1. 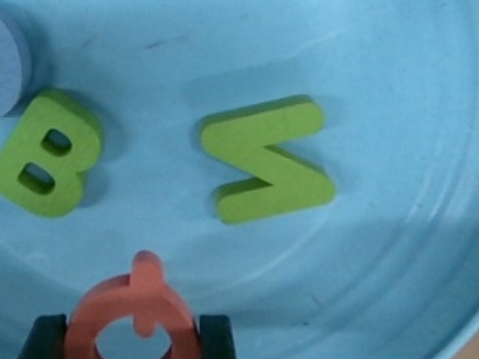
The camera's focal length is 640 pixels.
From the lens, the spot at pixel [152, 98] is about 16.5 cm away.
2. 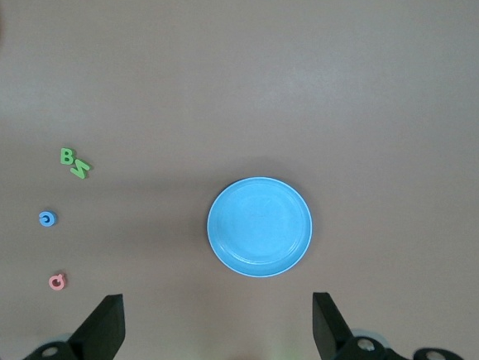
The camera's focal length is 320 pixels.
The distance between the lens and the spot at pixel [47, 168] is 62.9 cm.
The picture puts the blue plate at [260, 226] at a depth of 62.5 cm.
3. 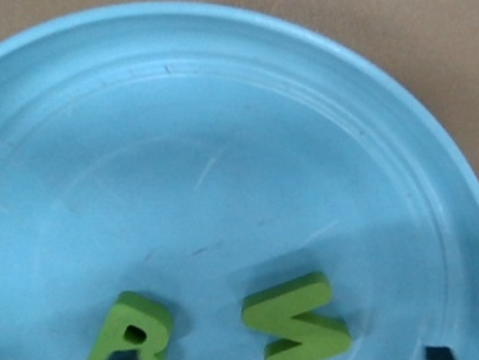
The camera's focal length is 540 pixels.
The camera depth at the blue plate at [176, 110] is 17.3 cm.
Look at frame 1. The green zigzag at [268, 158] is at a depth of 16.6 cm.
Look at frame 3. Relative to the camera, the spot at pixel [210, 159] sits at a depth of 17.7 cm.
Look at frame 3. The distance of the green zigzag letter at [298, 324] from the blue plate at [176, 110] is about 8.1 cm.
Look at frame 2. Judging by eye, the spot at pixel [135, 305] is 67.1 cm from the camera.
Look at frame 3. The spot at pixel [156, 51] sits 16.3 cm from the camera.
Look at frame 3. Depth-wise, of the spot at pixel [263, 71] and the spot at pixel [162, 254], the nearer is the spot at pixel [263, 71].
